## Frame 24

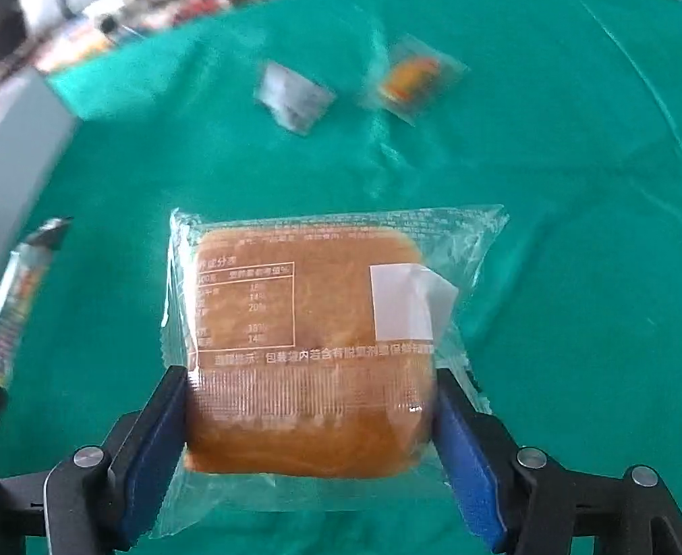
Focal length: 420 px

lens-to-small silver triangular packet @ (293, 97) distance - 31.2 centimetres.
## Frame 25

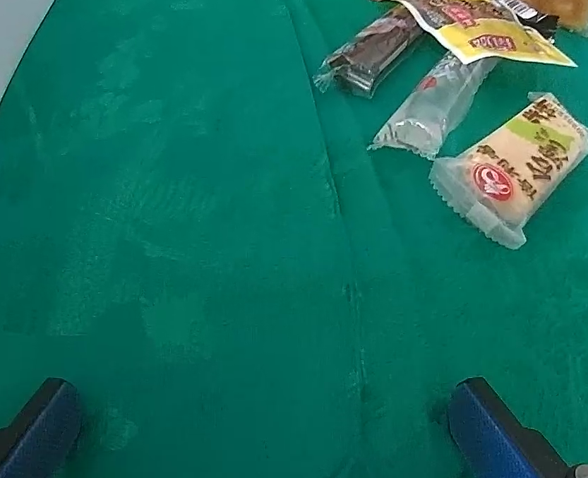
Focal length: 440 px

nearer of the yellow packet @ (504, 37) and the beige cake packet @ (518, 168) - The beige cake packet.
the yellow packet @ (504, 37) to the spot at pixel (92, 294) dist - 20.4 centimetres.
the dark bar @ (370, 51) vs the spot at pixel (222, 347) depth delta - 6.0 centimetres.
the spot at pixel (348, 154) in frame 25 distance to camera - 16.0 centimetres.
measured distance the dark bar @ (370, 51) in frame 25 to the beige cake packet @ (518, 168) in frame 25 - 8.1 centimetres.
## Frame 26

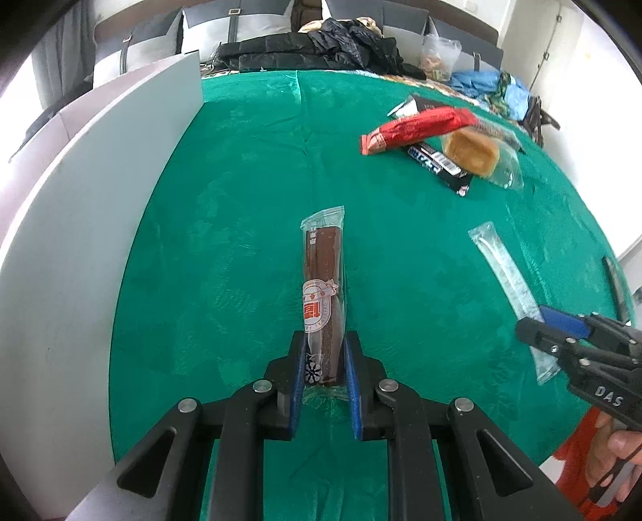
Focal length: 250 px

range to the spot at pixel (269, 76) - 37.2 centimetres.
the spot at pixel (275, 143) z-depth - 23.2 centimetres.
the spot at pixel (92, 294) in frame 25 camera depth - 12.3 centimetres.
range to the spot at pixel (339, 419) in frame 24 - 9.5 centimetres.
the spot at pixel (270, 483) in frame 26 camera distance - 9.3 centimetres.
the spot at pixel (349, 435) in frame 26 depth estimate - 11.2 centimetres.
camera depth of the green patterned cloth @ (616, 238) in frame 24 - 21.2 centimetres.
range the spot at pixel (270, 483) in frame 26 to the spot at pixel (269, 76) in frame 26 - 58.9 centimetres.
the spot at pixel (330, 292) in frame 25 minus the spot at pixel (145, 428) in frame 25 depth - 2.5 centimetres.
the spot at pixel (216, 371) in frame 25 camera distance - 11.3 centimetres.
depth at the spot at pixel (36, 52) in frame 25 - 20.0 centimetres.
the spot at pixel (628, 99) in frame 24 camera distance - 26.2 centimetres.
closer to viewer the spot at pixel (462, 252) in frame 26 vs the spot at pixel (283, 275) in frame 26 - The spot at pixel (283, 275) in frame 26.
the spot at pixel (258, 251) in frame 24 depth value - 11.4 centimetres.
